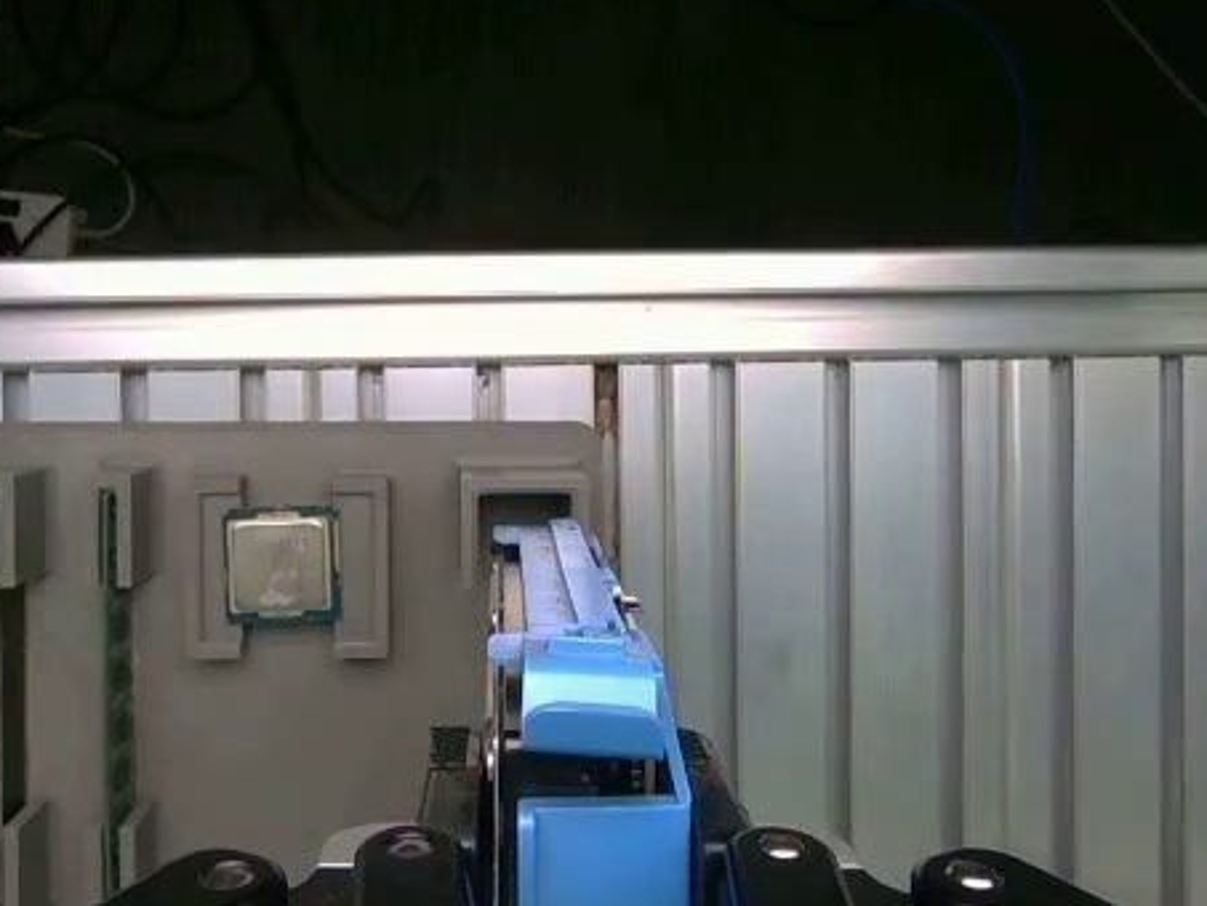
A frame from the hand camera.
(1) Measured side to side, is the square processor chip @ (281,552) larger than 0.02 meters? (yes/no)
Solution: yes
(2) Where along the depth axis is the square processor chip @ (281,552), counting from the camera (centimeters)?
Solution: 33.6 centimeters
